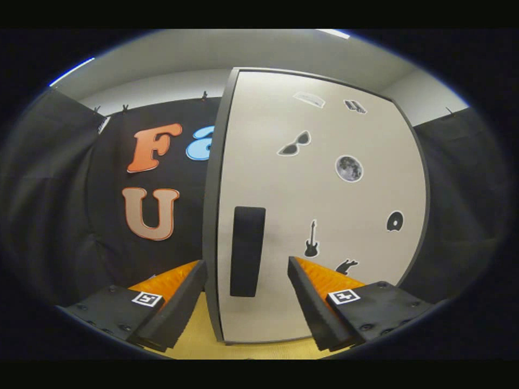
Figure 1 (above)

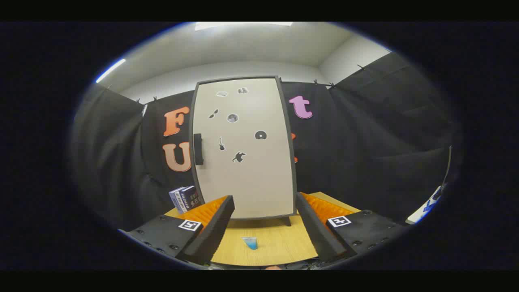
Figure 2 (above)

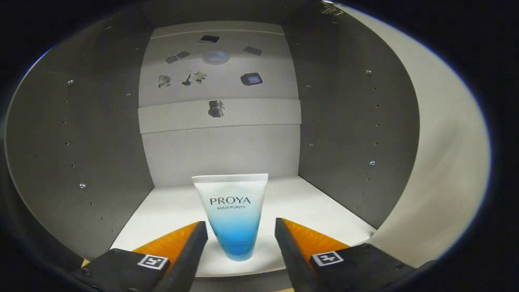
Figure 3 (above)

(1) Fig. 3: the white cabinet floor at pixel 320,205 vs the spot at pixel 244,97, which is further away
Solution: The spot at pixel 244,97.
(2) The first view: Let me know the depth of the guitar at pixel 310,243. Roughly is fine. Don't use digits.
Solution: Twenty-two centimetres.
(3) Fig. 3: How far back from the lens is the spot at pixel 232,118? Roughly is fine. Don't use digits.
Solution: Forty-six centimetres.
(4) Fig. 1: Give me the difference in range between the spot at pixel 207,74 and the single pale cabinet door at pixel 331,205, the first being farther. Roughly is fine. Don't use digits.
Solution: Ninety centimetres.
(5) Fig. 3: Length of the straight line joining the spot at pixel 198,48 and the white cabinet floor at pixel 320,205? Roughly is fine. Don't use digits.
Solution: Fifty-five centimetres.
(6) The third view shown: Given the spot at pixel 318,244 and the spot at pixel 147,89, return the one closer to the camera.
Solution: The spot at pixel 318,244.
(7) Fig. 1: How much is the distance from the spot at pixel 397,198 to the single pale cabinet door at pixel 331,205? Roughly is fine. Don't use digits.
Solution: Fourteen centimetres.
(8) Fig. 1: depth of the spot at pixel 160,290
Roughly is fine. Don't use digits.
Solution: Eight centimetres.
